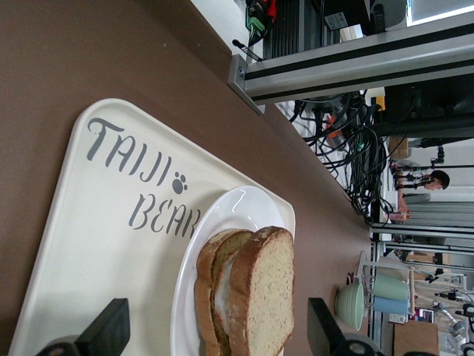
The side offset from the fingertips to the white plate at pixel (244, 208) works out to 16 mm right.
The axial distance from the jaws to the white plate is 180 mm.
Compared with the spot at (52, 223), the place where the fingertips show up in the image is lower.
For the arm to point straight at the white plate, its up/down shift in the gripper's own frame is 26 mm up.
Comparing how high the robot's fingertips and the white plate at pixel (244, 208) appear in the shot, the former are lower.
